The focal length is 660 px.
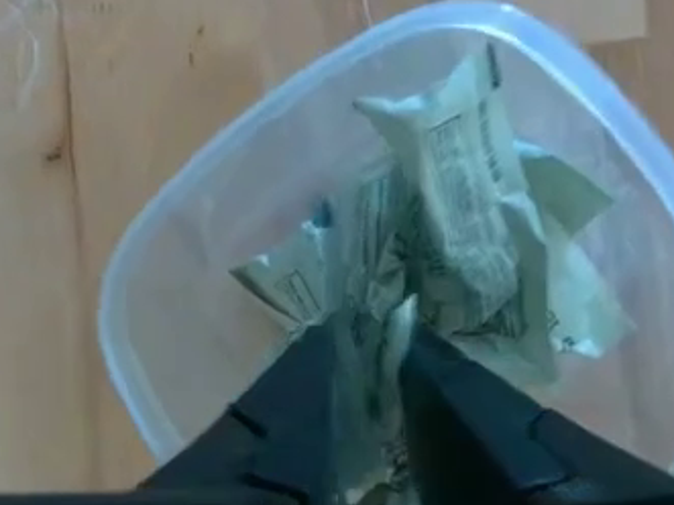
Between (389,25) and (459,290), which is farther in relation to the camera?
(389,25)

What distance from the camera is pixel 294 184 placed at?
150 mm

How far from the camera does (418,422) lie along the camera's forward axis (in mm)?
95

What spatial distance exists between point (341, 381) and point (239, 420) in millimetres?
29

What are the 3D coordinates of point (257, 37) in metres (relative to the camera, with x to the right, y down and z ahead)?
(-0.018, -0.048, 0.148)

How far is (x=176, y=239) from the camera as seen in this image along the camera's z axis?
151mm

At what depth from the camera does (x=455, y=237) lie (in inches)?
3.93

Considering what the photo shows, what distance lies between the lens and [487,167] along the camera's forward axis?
101mm

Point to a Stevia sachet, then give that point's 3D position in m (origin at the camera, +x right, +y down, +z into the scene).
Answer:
(455, 172), at (0.018, -0.012, 0.100)

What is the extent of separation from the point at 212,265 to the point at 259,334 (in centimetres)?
1.9

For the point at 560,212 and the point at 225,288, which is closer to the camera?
the point at 560,212

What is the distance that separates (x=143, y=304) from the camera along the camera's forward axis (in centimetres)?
15.2

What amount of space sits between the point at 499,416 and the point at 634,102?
0.100 m

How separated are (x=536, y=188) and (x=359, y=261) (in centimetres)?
3.2

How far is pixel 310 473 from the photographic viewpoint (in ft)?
0.207

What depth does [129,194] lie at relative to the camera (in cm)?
15.0

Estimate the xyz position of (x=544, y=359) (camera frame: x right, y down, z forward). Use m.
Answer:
(0.033, 0.017, 0.105)
